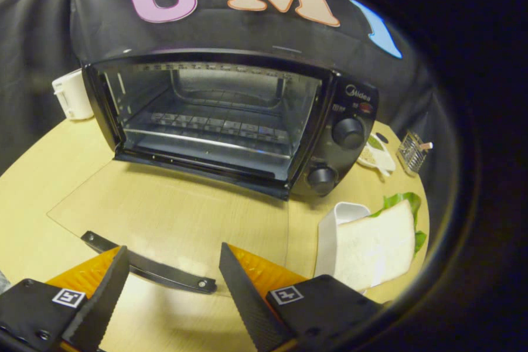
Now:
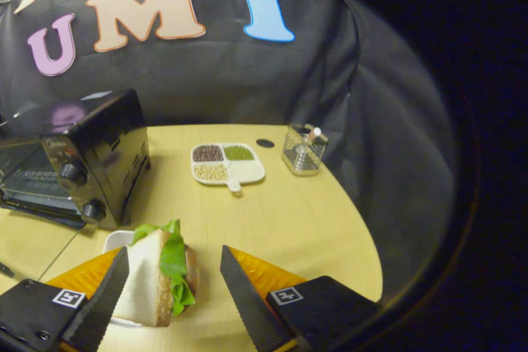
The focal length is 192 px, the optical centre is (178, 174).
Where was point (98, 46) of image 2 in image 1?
[232, 3]
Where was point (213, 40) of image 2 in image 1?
[346, 34]
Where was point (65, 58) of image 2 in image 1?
[182, 7]
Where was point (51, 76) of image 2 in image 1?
[158, 23]
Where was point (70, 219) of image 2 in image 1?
[263, 184]
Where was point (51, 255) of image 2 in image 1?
[236, 233]
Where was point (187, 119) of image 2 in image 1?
hidden
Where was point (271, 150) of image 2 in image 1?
[387, 146]
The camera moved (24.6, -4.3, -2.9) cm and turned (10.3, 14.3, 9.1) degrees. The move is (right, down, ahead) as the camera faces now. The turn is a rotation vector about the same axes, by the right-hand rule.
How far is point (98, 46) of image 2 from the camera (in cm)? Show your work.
Same point in image 1: (232, 3)
Lens distortion: too large to triangulate
Depth ≈ 47.3 cm
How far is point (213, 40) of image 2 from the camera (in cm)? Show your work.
Same point in image 1: (346, 34)
Lens distortion: too large to triangulate
Depth ≈ 43.9 cm
